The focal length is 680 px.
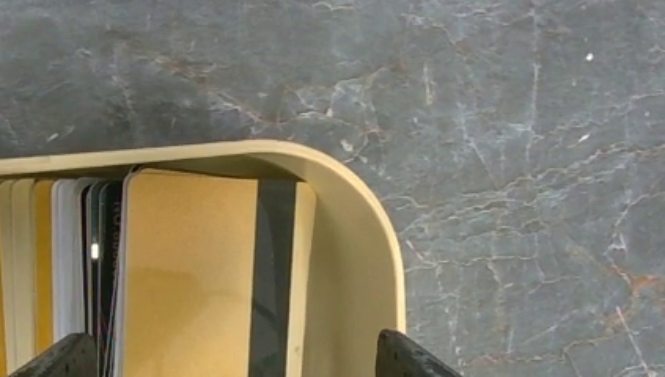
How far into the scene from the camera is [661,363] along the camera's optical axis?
0.913 ft

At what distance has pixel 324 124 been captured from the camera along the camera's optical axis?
0.209 metres

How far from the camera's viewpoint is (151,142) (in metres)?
0.186

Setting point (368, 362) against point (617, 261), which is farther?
point (617, 261)

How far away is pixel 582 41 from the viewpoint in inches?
9.85

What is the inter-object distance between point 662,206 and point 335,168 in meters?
0.163

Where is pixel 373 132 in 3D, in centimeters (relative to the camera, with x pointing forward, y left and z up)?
(21.6, -1.2, 1.7)

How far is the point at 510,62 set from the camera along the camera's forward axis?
0.237 meters

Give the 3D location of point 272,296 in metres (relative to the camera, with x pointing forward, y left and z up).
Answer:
(0.177, 0.016, -0.028)

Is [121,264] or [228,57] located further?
[228,57]

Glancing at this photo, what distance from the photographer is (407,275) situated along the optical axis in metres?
0.224

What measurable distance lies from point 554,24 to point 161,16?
133 mm

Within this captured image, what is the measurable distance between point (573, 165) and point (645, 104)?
0.124 feet

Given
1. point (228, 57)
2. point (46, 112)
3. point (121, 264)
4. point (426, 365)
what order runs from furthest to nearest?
point (228, 57) > point (46, 112) > point (121, 264) > point (426, 365)

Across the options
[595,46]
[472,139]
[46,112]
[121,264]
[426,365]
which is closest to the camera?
[426,365]

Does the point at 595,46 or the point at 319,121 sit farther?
the point at 595,46

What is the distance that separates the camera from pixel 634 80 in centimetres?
26.2

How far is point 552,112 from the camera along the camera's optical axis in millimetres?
246

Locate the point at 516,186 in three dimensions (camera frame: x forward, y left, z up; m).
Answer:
(0.242, -0.061, 0.000)

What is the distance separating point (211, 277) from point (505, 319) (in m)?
0.122

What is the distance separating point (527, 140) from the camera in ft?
0.796

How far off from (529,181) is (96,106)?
0.479ft

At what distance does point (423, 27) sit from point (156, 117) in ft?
0.292
